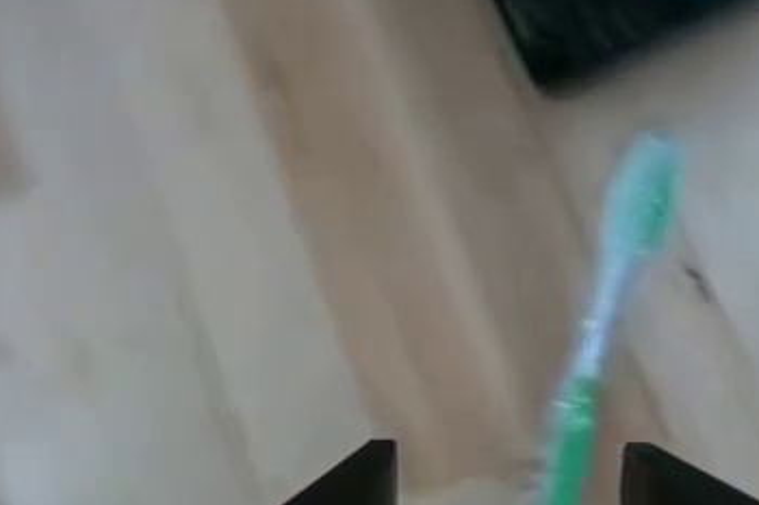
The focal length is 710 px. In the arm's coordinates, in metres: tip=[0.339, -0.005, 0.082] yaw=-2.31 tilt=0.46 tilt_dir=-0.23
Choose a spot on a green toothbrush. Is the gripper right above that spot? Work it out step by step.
Green toothbrush: pixel (584, 421)
Where the gripper would land: (556, 426)
Offset right in the image ≈ 0.007 m
Offset up in the image ≈ 0.001 m
Image right, in the arm's axes = (cos(yaw), sin(yaw)) = (cos(-2.31), sin(-2.31)) = (-0.674, -0.739)
Image up, in the arm's axes = (-sin(yaw), cos(yaw)) = (0.739, -0.674)
Move = offset right × image right + offset up × image up = 0.007 × (-0.674, -0.739) + 0.001 × (0.739, -0.674) = (-0.004, -0.006) m
Goal = tip + move = (0.339, -0.005) + (-0.004, -0.006) = (0.335, -0.011) m
Distance to move = √((-0.004)² + (-0.006)²) = 0.007 m
Lined up (within 0.02 m)? 0.007 < 0.02, so yes
